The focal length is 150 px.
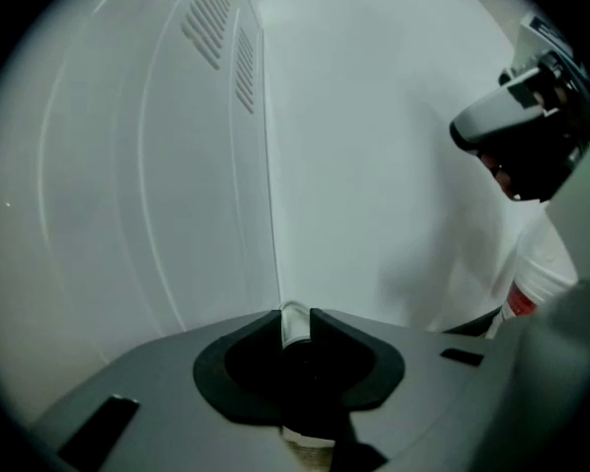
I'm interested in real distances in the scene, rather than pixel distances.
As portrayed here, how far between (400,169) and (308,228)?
0.525 feet

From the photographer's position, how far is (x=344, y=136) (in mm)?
183

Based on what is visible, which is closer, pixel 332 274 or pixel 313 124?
pixel 313 124

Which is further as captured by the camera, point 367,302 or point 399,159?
point 367,302

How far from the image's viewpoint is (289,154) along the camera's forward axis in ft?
0.647

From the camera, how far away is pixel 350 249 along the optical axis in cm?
21.8

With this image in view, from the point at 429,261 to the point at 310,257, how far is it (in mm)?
204

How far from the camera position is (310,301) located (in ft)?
0.804

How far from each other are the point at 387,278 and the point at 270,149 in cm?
26.6

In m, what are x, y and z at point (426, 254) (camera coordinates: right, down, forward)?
(0.217, 0.030, 0.204)

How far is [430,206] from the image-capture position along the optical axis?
0.188 metres

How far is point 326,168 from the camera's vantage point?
196mm

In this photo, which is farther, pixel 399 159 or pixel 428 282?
pixel 428 282

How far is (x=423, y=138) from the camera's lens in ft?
0.546

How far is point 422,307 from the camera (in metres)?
0.218

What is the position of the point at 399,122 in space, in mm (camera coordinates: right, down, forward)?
(151, -167, 167)

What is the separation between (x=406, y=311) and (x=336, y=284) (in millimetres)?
151

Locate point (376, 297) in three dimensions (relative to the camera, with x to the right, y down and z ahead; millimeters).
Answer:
(139, 104, 229)

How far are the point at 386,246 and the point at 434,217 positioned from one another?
9.7 cm

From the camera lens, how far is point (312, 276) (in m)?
0.235

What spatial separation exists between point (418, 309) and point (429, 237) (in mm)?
137
